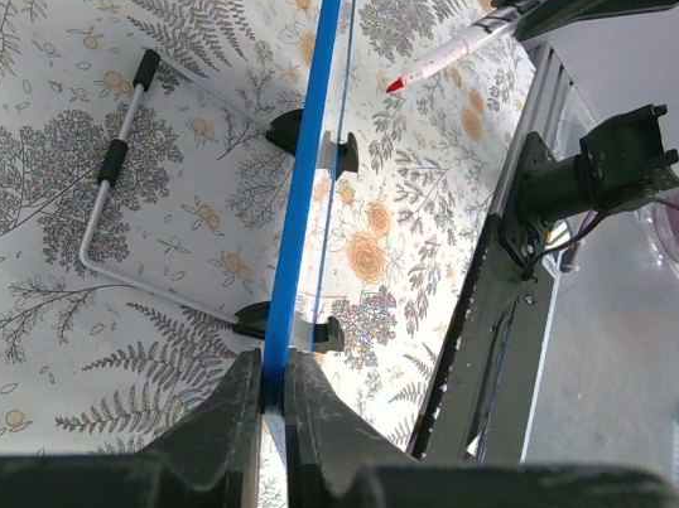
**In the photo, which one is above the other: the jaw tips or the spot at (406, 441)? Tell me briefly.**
The jaw tips appear above the spot at (406, 441) in the photo.

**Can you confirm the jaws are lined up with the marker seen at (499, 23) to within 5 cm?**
no

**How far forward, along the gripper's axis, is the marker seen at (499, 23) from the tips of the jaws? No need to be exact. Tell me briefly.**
That'd be 14 cm.

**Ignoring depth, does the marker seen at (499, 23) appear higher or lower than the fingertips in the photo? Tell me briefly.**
The marker seen at (499, 23) is higher in the photo.

